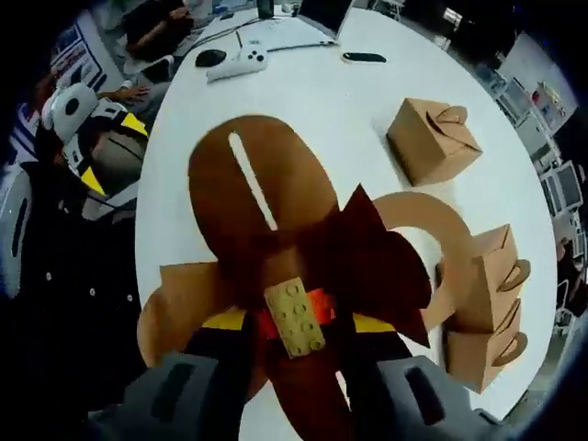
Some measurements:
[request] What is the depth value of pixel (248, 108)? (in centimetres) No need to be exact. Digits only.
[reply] 27
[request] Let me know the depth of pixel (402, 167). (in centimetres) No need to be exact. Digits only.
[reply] 24
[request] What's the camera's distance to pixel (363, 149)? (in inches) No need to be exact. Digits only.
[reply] 10
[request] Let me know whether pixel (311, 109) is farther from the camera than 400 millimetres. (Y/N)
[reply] N
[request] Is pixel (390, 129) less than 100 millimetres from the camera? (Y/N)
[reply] N
